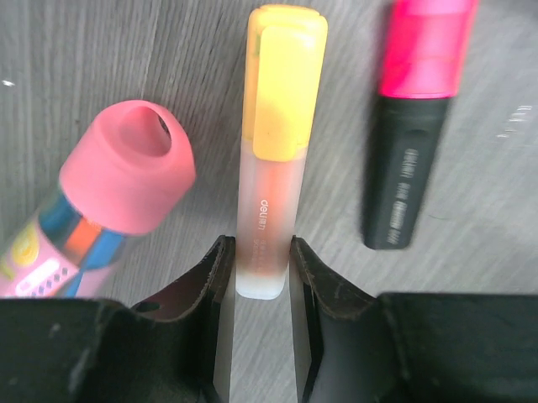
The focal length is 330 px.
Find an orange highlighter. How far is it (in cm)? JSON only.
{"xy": [287, 39], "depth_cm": 9.4}
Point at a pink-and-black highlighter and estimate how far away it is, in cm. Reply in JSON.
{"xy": [430, 29], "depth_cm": 10.8}
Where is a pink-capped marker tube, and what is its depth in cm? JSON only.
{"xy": [128, 171], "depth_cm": 10.9}
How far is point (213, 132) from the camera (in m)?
0.142
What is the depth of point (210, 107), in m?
0.137
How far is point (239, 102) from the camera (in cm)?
13.6
